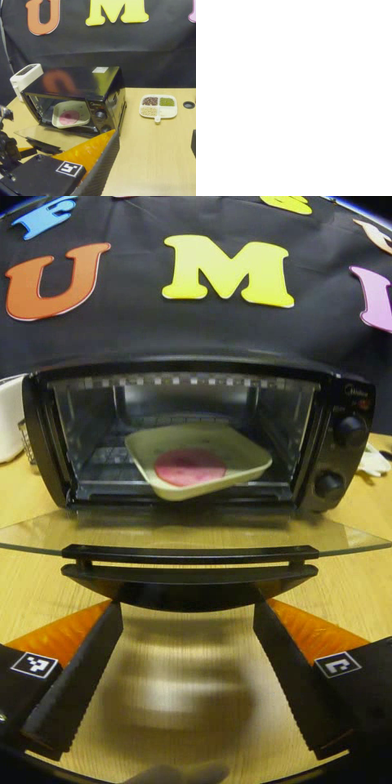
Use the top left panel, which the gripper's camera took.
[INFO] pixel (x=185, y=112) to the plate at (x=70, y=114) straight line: 46 centimetres
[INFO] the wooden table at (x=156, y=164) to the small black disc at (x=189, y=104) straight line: 36 centimetres
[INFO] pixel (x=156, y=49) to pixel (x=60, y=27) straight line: 58 centimetres
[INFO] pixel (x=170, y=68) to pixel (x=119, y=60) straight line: 30 centimetres
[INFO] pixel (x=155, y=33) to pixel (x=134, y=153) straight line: 64 centimetres
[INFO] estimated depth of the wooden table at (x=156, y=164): 37 centimetres
